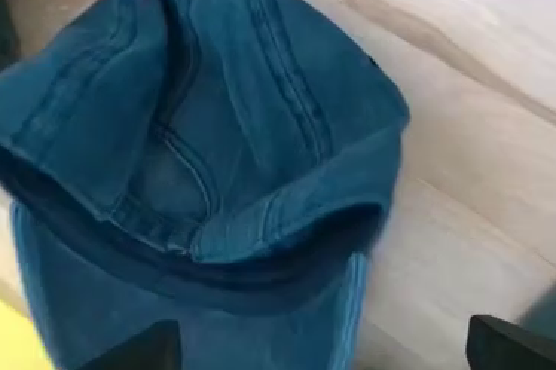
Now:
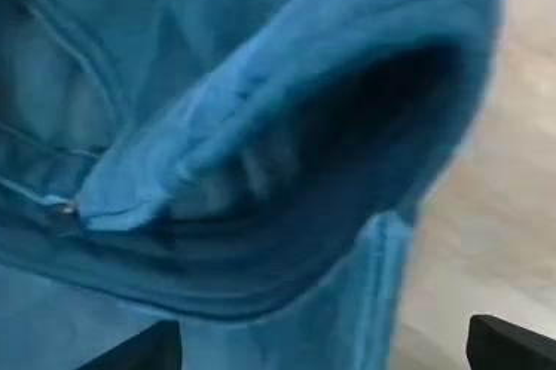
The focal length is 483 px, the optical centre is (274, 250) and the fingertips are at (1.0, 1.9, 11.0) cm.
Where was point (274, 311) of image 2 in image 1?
[292, 310]
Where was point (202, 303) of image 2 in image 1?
[249, 309]
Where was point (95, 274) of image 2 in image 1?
[183, 290]
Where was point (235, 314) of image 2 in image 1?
[269, 314]
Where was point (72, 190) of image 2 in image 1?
[186, 242]
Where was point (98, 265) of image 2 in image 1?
[185, 285]
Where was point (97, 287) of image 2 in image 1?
[184, 300]
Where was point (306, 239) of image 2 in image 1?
[313, 270]
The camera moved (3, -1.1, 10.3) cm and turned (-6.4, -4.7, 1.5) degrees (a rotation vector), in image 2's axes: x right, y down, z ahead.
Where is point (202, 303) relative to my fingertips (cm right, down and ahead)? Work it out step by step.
Match in image 1: (249, 309)
Lens distortion: small
Corrected for the turn = (249, 309) rotated by (6.4, 4.7, -1.5) degrees = (290, 255)
Shift in x = 290 - 202 = 88 px
Pixels from centre = 290 - 274 = 16 px
Depth = (focal length × move right - pixels from centre × move ahead) / shift = (483 × 3 - 16 × 10.3) / 88 = (1449 - 164.8) / 88 = 1284.2 / 88 = 14.6 cm
Right of the camera = (x - centre x) × depth / focal length = (202 - 274) × 14.6 / 483 = -2.2 cm
Down from the camera = (y - centre y) × depth / focal length = (303 - 250) × 14.6 / 483 = 1.6 cm
From the fingertips = (right, down, depth) - fingertips = (-2.2, 1.6, 14.6) - (1.0, 1.9, 11.0) = (-3.2, -0.3, 3.6) cm
Would closing now pinch that exact spot? no
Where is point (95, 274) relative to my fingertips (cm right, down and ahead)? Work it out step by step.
Match in image 1: (183, 290)
Lens distortion: small
Corrected for the turn = (183, 290) rotated by (6.4, 4.7, -1.5) degrees = (224, 238)
Shift in x = 224 - 95 = 129 px
Pixels from centre = 224 - 274 = -50 px
Depth = (focal length × move right - pixels from centre × move ahead) / shift = (483 × 3 - (-50) × 10.3) / 129 = (1449 - (-515)) / 129 = 1964 / 129 = 15.2 cm
Right of the camera = (x - centre x) × depth / focal length = (95 - 274) × 15.2 / 483 = -5.6 cm
Down from the camera = (y - centre y) × depth / focal length = (274 - 250) × 15.2 / 483 = 0.8 cm
From the fingertips = (right, down, depth) - fingertips = (-5.6, 0.8, 15.2) - (1.0, 1.9, 11.0) = (-6.6, -1.1, 4.2) cm
Would closing now pinch that exact spot? no
